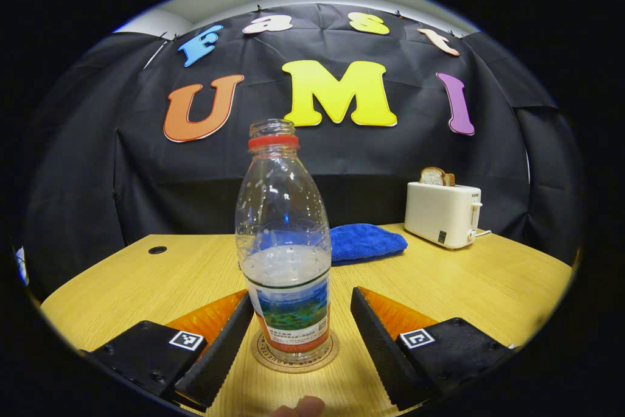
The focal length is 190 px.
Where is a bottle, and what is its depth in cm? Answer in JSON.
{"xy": [283, 232], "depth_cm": 10.1}
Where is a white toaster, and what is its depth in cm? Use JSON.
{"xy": [442, 206], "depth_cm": 34.6}
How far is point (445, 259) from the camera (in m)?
0.299
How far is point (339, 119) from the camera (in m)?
0.473
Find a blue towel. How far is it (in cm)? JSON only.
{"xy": [364, 242], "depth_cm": 35.5}
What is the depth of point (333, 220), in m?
0.534
